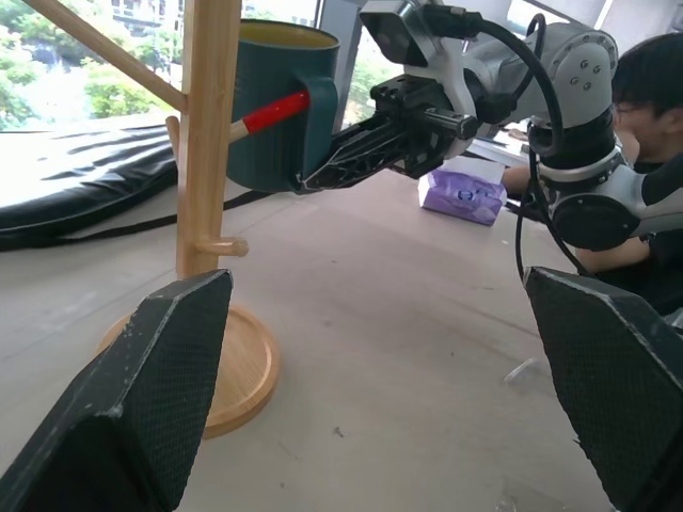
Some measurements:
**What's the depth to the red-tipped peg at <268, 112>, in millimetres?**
227 millimetres.

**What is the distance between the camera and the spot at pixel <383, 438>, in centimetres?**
About 27.4 centimetres.

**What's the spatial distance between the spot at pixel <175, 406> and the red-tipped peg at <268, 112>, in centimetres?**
I'd say 18.9 centimetres.

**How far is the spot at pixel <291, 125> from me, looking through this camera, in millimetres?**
It's about 244 millimetres away.

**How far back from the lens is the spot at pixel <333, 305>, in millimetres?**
Maybe 394 millimetres.

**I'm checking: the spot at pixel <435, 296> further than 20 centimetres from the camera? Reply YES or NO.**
YES

